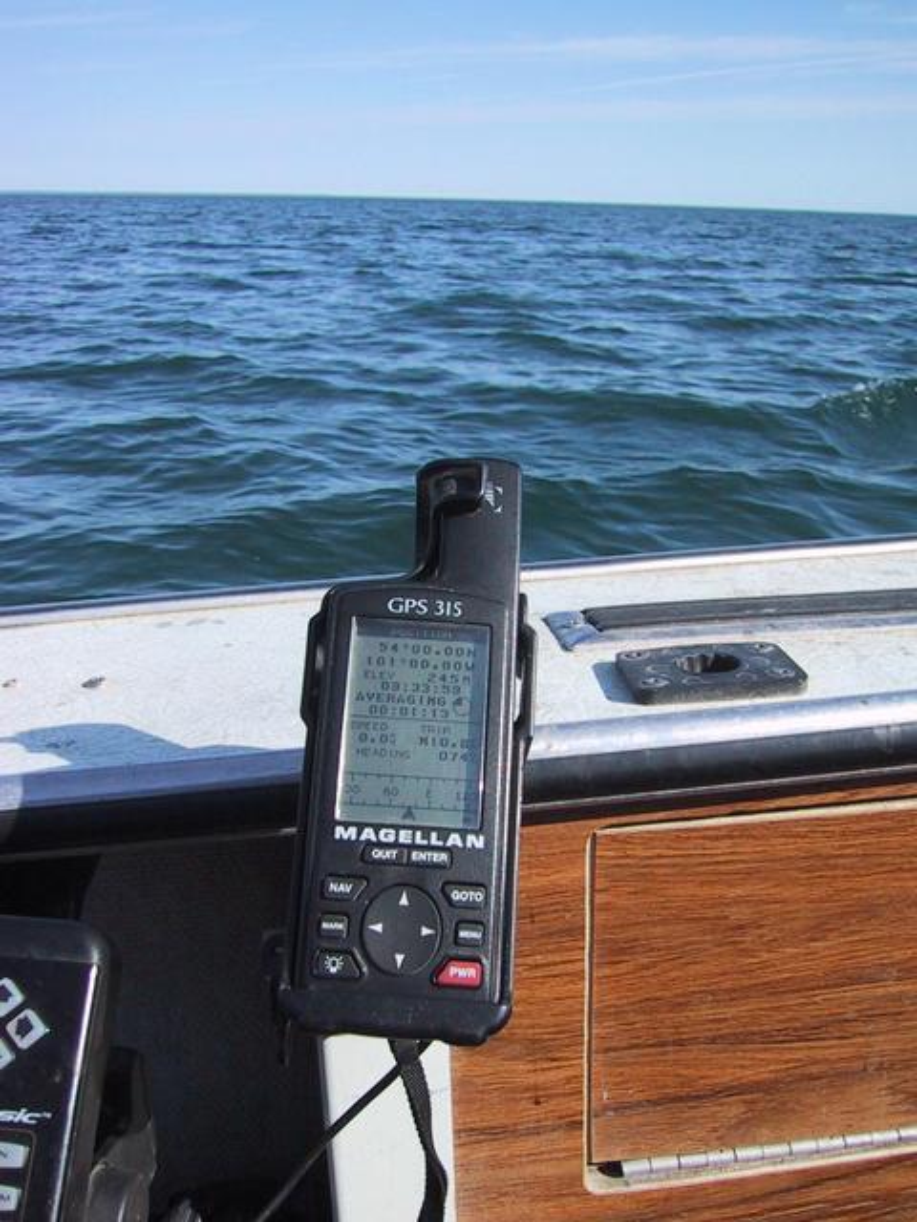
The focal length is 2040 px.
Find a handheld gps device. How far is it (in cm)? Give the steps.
Position in the image: (417, 779)
Opposite edges: (383, 1032), (457, 464)
Span in pixels = √((457 - 383)² + (1032 - 464)²) = 573 px
Real span ≈ 15.6 cm
Distance = focal length · real span / span in pixels = 2040 · 15.6 / 573 = 55.5 cm
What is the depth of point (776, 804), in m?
0.668
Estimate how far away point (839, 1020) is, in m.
0.704
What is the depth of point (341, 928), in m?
0.544
